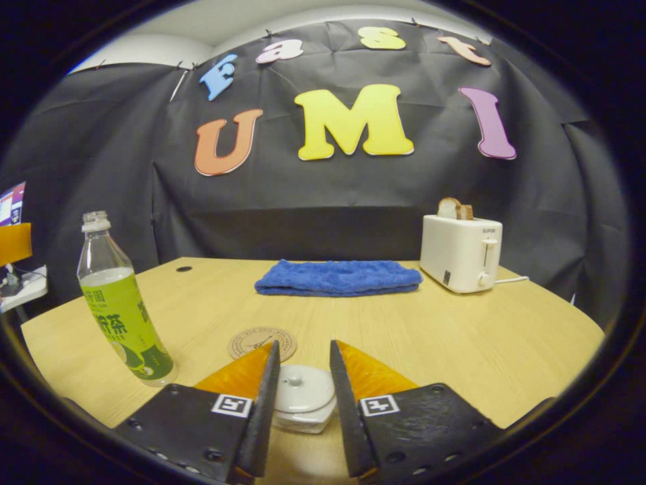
Straight-line distance, the folded blue towel @ (337, 277) to the round coaster @ (260, 338), in centimetres? A rough figure will do. Answer: 24cm
Work out whether the round coaster @ (260, 338) or the folded blue towel @ (337, 277) is the more distant one. Answer: The folded blue towel
For the white toaster @ (461, 252) and the small white teapot @ (302, 399), whose distance to the camera is larger? Answer: The white toaster
which one is more distant point (271, 283) or point (308, 307) Answer: Point (271, 283)
Give the depth of point (426, 152) relative to the camera. Measure in centimetres. A rough figure will do. Answer: 51cm
Of point (357, 91) and point (186, 137), which sits deeper in the scene? Answer: Point (186, 137)
Depth estimate for point (192, 269), please. Measure in centimetres. A rough figure will do. Answer: 60cm
How far is point (295, 155) from me, looking through this camera, in centimetres? A rough figure will do. Answer: 62cm
